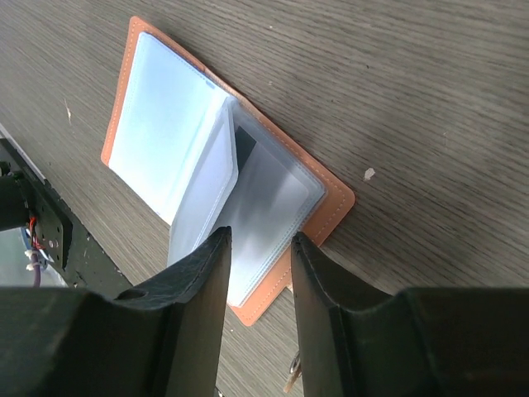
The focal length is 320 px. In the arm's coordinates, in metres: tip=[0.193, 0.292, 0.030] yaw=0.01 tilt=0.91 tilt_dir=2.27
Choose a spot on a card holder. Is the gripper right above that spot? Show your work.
Card holder: pixel (246, 182)
Spot straight below the gripper: (270, 233)
Error right in the picture: about -0.014 m
Error up in the picture: about 0.023 m
Picture right, in the arm's axes = (cos(yaw), sin(yaw)) = (cos(0.01), sin(0.01)) = (1.000, 0.010)
Picture up, in the arm's axes = (-sin(yaw), cos(yaw)) = (-0.010, 1.000)
Move = error right * picture right + error up * picture up = -0.014 * (1.000, 0.010) + 0.023 * (-0.010, 1.000) = (-0.014, 0.023) m
Goal = tip + move = (0.193, 0.292) + (-0.014, 0.023) = (0.179, 0.315) m
Distance to move = sqrt((-0.014)^2 + 0.023^2) = 0.027 m
Lined up (within 0.02 m)? 0.027 >= 0.02, so no
